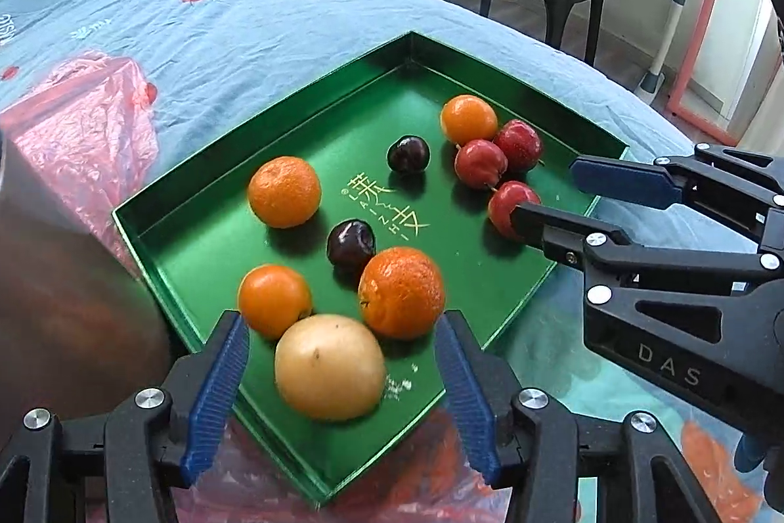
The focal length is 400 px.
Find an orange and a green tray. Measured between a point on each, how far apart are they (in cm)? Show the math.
Orange: pixel (400, 286), depth ~ 18.1 cm
Green tray: pixel (192, 232), depth ~ 26.0 cm
Gap in the image plane ~ 12.9 cm
Depth gap = 26.0 - 18.1 = 7.9 cm
Total distance = sqrt(gap in the image plane**2 + depth gap**2) = sqrt(12.9**2 + 7.9**2) = 15.1 cm
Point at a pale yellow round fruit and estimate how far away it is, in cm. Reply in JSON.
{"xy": [330, 372], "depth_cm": 16.0}
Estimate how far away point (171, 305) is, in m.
0.214
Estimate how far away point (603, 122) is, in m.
0.284
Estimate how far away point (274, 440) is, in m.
0.174
